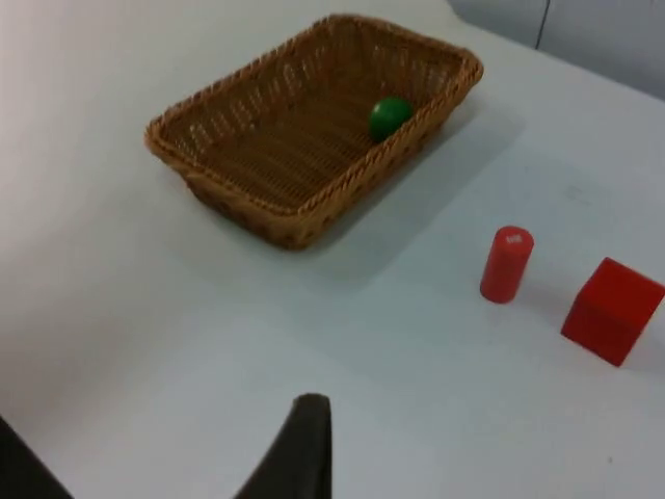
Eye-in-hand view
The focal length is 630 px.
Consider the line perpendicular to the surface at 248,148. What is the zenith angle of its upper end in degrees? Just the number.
0
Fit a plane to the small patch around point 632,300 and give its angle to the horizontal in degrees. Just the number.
1
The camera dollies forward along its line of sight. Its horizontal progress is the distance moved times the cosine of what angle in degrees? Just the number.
47
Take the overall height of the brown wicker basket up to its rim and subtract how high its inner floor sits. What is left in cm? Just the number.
5.6
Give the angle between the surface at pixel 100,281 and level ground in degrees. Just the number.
0
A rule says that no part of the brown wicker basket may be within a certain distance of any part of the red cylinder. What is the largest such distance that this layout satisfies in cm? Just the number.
12.0
